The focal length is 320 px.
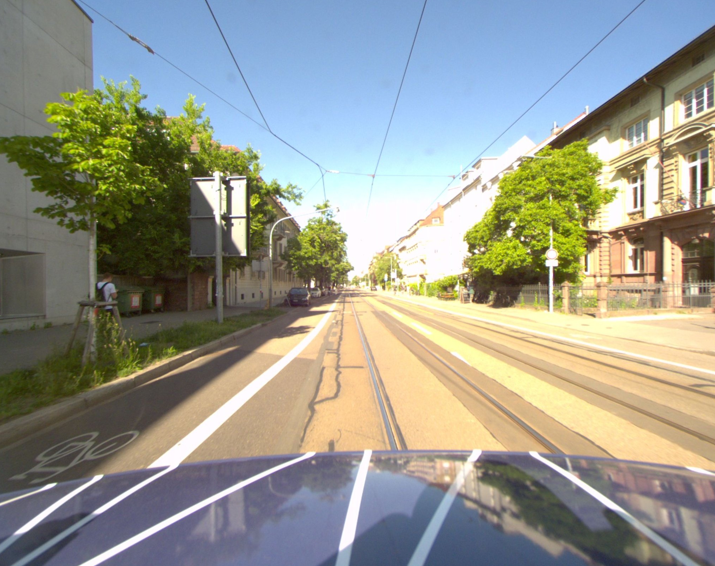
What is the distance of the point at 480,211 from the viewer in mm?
41696

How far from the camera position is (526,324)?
15548mm

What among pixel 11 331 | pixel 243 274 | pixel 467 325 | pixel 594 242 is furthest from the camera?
pixel 243 274

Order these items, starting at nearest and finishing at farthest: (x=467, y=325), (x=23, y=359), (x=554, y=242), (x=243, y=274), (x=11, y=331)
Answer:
1. (x=23, y=359)
2. (x=11, y=331)
3. (x=467, y=325)
4. (x=554, y=242)
5. (x=243, y=274)

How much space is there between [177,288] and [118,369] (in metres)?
13.9

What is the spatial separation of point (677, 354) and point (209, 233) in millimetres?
15764

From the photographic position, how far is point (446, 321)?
1523 centimetres

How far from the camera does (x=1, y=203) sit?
32.9 feet

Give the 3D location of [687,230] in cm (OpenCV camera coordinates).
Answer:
(1677, -263, 1581)

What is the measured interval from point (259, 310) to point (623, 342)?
61.2ft

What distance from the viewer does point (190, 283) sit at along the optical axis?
59.9ft

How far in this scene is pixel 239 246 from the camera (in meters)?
13.0

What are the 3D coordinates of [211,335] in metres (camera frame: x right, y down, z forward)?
(-4.62, 1.68, 10.40)

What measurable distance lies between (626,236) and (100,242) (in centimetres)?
3009

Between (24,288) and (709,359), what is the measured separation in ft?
65.3

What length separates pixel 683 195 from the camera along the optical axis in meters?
16.1

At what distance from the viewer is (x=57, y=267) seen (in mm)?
11803

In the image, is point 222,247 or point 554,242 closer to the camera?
point 222,247

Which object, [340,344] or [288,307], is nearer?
[340,344]

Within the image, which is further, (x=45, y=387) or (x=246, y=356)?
(x=246, y=356)

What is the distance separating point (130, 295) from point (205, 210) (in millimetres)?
5632

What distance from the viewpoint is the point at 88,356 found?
5.76 meters

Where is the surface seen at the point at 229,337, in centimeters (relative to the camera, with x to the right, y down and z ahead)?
(-398, 171, 1020)
